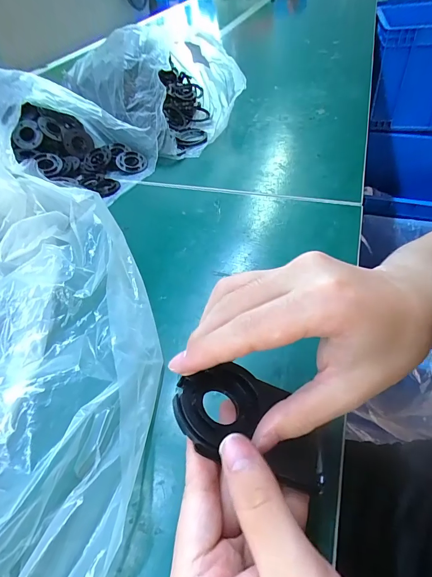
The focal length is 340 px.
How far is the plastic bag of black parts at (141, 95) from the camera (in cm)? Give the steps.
Edges: (108, 37), (227, 124)
Real size ~ 24.0 cm
Apparent size = sqrt((227 - 108)**2 + (124 - 37)**2) = 147 px
Depth = focal length * real size / apparent size = 340 * 24.0 / 147 = 55.5 cm
